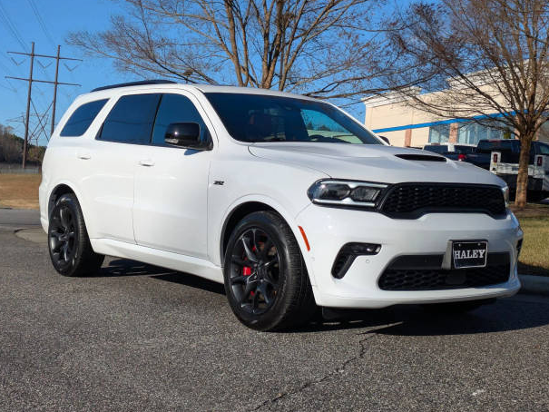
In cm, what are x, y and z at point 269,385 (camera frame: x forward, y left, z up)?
(364, 2, -93)

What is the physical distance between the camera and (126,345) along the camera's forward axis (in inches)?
172

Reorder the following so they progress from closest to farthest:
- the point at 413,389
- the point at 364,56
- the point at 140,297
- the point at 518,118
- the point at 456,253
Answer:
the point at 413,389
the point at 456,253
the point at 140,297
the point at 364,56
the point at 518,118

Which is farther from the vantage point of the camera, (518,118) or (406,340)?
(518,118)

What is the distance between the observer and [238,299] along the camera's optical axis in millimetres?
4867

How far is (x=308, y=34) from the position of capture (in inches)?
511

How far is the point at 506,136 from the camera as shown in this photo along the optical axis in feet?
125

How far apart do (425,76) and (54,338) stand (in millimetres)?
10226

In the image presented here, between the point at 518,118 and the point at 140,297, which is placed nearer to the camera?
the point at 140,297

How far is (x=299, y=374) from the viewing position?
383 cm

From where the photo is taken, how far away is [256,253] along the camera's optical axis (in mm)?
4802

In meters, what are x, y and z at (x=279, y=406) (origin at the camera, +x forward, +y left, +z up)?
(3.33, -0.02, -0.95)

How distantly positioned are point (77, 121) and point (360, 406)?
16.6 ft

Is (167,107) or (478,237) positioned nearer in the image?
(478,237)

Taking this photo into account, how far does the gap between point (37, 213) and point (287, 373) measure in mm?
14460

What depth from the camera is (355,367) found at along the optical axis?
157 inches

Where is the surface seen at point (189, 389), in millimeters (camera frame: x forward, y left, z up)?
(3532, 431, -929)

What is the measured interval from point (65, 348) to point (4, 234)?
7084 mm

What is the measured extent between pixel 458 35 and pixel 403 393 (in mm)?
10971

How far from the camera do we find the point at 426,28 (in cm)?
1308

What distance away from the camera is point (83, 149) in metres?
6.79

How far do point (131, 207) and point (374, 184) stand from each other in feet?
8.18

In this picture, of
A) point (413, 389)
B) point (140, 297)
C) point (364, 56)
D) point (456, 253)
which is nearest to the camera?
point (413, 389)
